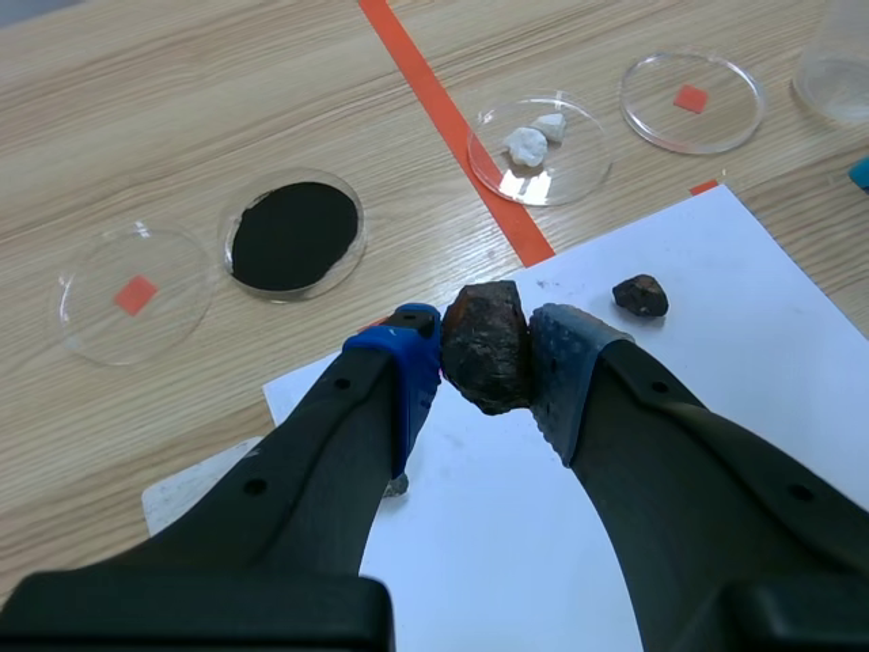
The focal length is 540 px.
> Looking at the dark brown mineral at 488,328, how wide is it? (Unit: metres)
Looks like 0.023 metres.
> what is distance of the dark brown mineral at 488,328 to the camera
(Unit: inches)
Maybe 5.2 inches.
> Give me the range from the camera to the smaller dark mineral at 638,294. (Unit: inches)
The camera is 10.8 inches from the smaller dark mineral at 638,294.
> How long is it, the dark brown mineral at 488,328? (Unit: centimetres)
Roughly 3.4 centimetres at its longest.
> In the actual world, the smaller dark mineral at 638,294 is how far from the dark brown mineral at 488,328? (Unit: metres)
About 0.170 metres apart.
